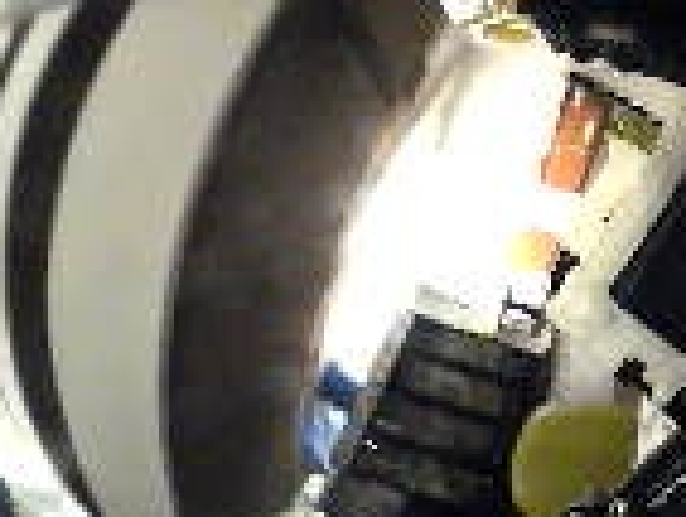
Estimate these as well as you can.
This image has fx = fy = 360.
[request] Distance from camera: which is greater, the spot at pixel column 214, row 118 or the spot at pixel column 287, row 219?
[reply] spot at pixel column 287, row 219
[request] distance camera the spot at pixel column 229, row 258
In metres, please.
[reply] 2.20
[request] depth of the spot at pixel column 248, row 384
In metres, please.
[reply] 2.80
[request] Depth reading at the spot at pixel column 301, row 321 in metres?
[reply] 3.28
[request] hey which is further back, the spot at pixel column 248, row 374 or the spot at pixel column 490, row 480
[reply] spot at pixel column 490, row 480
